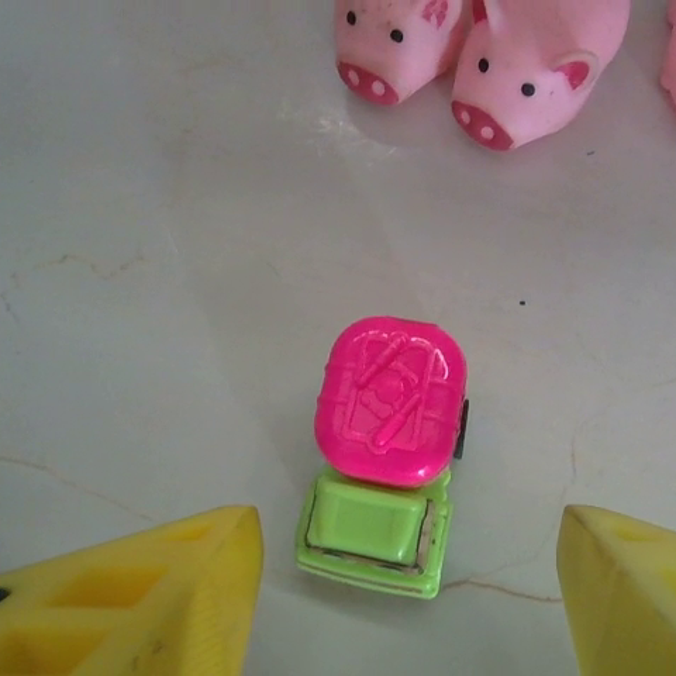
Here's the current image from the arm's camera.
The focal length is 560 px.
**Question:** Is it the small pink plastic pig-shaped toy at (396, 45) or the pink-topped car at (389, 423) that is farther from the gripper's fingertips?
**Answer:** small pink plastic pig-shaped toy

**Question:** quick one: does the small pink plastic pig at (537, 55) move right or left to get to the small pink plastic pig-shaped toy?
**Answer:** left

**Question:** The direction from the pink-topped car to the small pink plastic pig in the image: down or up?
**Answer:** up

